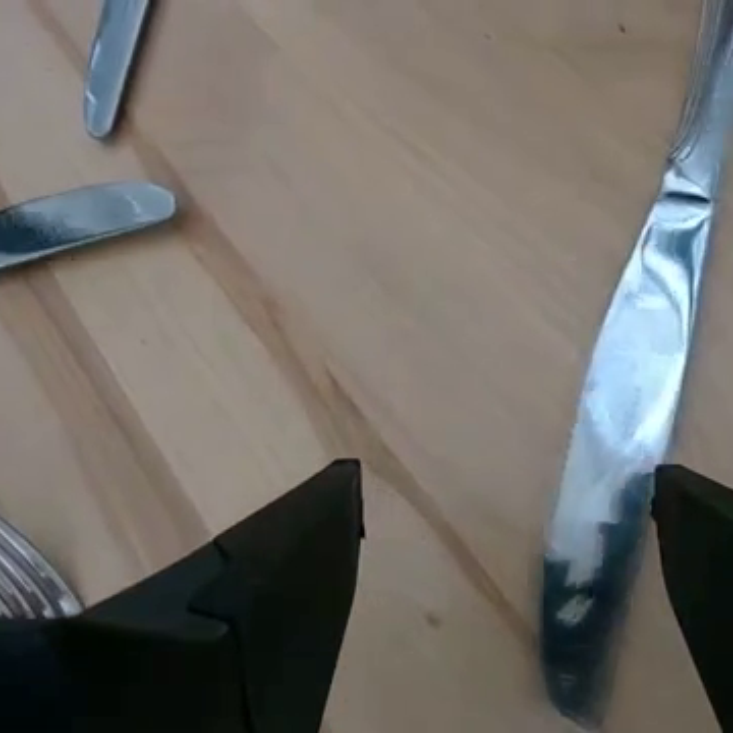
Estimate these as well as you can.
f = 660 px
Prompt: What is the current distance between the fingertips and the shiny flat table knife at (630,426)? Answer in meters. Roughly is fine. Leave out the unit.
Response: 0.04

